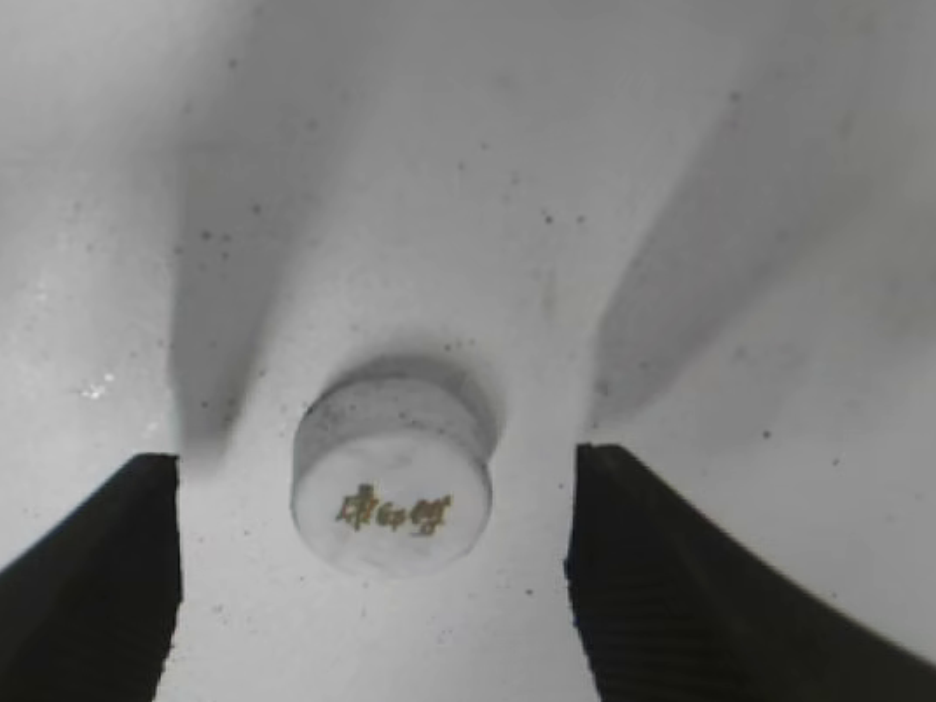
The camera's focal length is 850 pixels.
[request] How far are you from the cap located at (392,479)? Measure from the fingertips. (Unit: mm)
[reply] Estimated at 8 mm.
